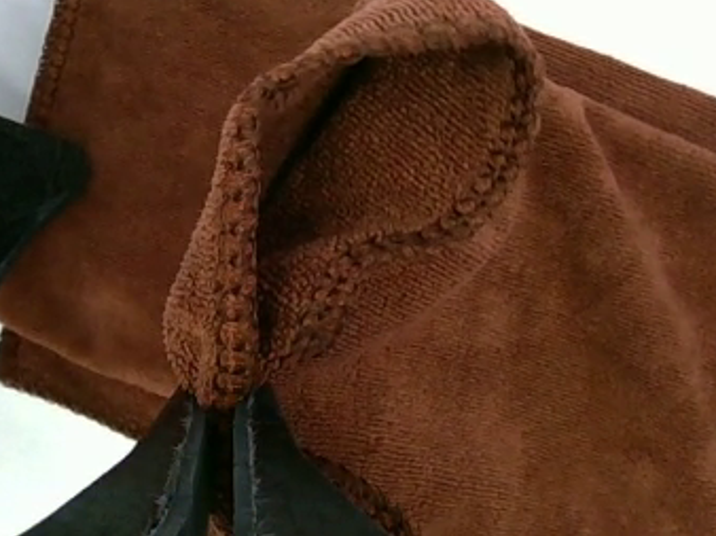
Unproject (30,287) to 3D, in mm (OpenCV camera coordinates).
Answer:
(-98, 6, 242)

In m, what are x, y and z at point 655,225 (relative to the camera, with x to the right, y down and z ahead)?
(0.074, -0.010, 0.221)

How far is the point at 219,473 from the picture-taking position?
11.3 cm

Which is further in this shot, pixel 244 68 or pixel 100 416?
pixel 100 416

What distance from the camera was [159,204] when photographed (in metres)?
0.23

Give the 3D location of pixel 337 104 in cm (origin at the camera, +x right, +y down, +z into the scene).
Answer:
(-0.4, -2.9, 15.1)

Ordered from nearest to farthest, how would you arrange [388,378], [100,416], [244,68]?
[388,378] < [244,68] < [100,416]

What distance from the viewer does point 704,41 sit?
0.21 metres

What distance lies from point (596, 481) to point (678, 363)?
0.122ft

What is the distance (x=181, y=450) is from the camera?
0.10m

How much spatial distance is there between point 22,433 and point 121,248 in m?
0.08

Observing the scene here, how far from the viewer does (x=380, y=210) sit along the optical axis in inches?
5.90

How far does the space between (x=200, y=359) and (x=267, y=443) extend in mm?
28

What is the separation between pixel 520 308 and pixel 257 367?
0.10 meters

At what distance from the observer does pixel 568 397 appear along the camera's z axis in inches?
8.84

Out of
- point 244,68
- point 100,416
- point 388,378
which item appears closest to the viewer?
point 388,378

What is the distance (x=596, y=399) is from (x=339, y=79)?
120mm

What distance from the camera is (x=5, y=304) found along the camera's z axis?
243 mm

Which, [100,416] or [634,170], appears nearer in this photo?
[634,170]

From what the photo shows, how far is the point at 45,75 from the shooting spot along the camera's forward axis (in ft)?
0.76

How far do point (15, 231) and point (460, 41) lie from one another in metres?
0.13

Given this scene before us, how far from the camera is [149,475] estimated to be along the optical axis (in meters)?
0.10
